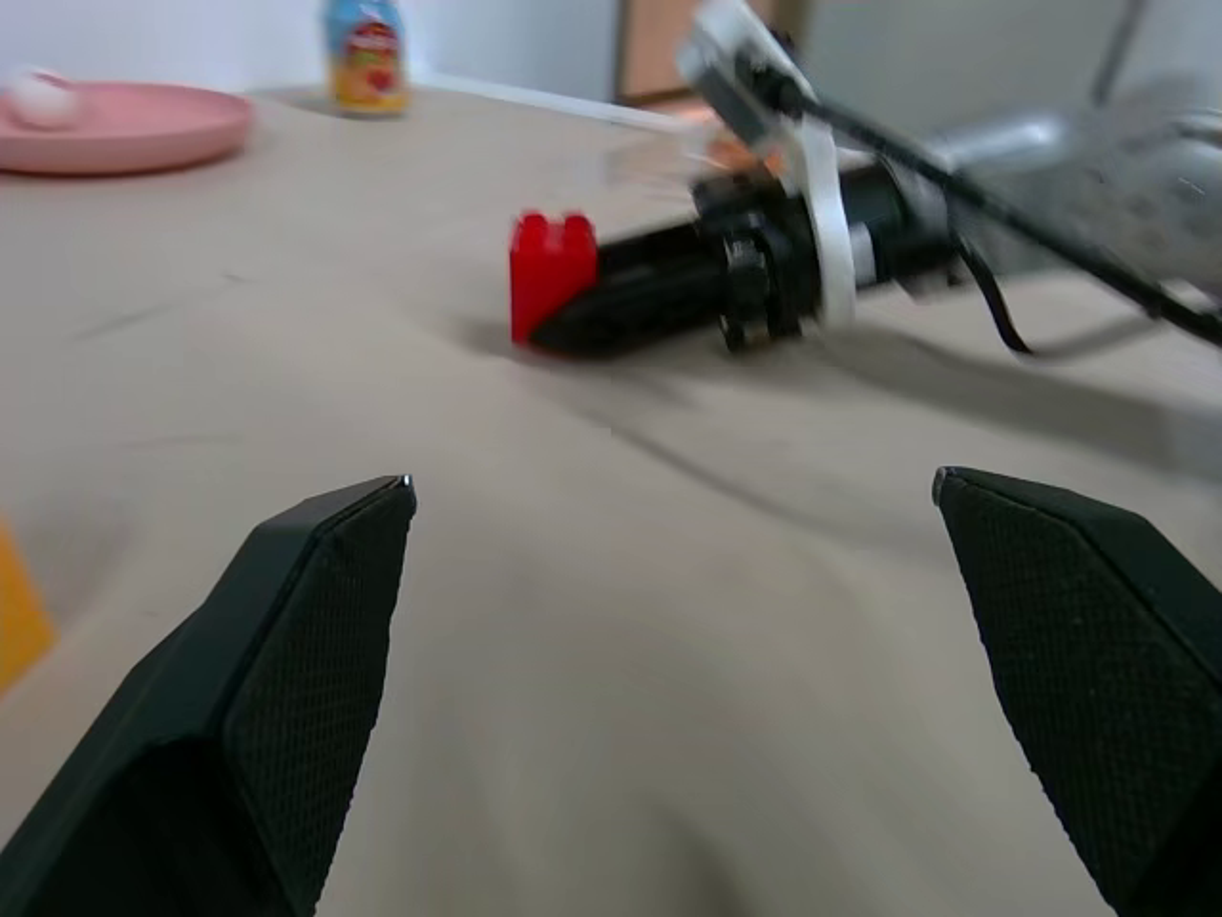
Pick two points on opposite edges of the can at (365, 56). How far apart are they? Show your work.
Actual span ~ 6.0 cm
Endpoints: (329, 59), (404, 54)
Span in the image = sqrt((404 - 329)**2 + (59 - 54)**2) = 75 px
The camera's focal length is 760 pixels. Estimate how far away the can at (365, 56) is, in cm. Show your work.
Depth = focal length * actual span / span in the image = 760 * 6.0 / 75 = 60.8 cm
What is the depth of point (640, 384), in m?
0.28
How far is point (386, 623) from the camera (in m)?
0.09
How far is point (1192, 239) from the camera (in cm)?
23.3
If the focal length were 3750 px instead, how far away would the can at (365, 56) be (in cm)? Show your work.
Depth = focal length * actual span / span in the image = 3750 * 6.0 / 75 = 300.0 cm
